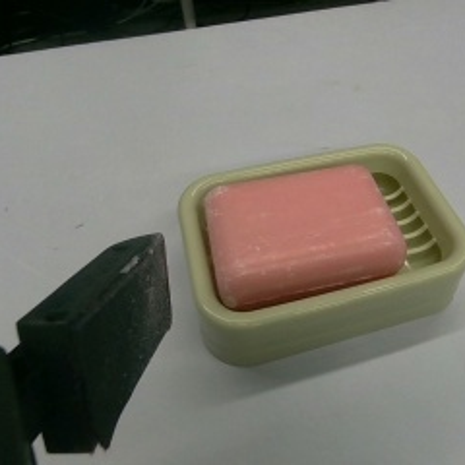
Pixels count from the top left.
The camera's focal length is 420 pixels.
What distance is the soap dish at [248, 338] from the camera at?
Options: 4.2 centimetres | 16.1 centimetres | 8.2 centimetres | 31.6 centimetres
16.1 centimetres
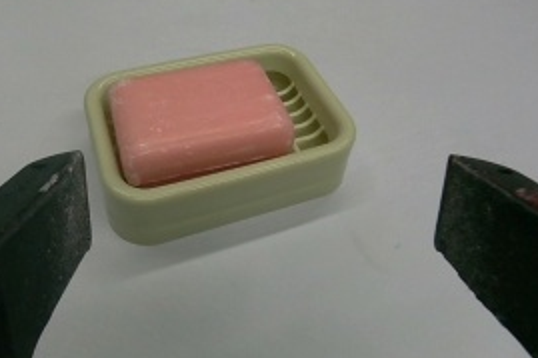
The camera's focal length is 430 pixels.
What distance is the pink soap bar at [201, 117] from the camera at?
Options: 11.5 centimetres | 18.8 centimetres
18.8 centimetres
